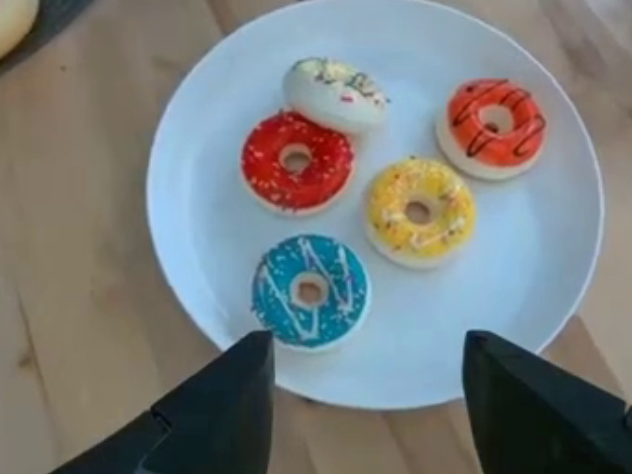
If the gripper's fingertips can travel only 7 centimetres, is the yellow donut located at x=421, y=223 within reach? nope
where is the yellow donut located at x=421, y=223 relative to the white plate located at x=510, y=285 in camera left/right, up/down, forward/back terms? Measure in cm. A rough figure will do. left 4 centimetres / up 3 centimetres / forward 0 centimetres
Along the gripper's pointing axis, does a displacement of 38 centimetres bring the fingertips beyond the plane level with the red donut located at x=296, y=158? yep
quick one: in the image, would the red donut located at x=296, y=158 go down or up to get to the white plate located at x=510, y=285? down
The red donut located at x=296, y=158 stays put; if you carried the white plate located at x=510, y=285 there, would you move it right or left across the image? left
